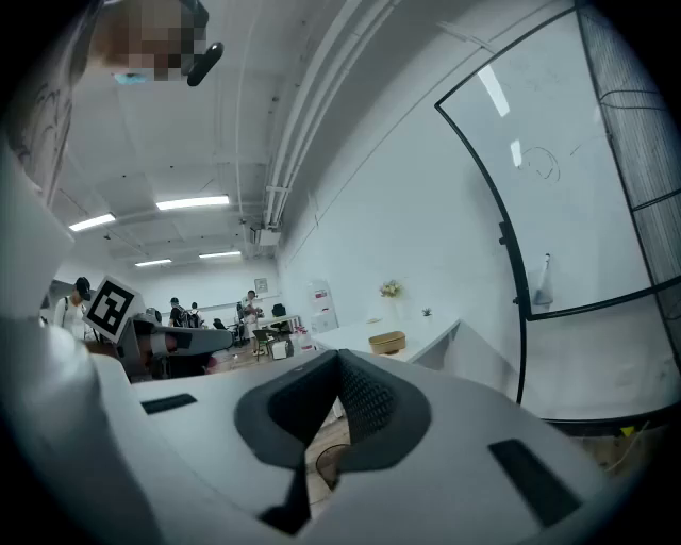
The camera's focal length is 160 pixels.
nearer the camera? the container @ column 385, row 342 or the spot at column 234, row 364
The container @ column 385, row 342
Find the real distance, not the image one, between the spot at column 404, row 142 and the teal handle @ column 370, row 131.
I can't spot any teal handle.
